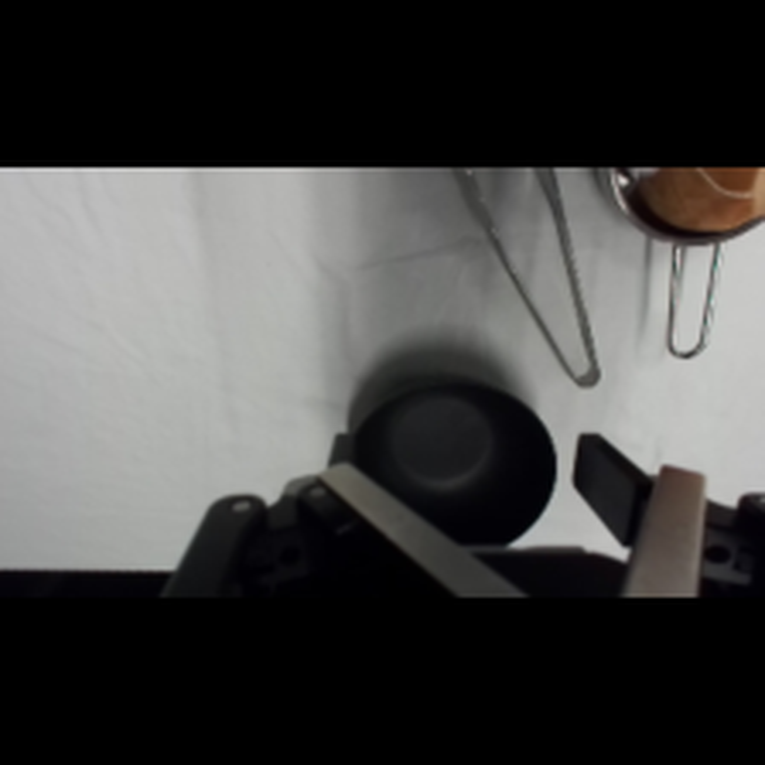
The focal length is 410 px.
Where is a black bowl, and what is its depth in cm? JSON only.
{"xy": [476, 462], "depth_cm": 39.7}
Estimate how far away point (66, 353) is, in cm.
37.3
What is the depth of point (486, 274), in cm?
33.6
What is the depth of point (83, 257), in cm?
34.0
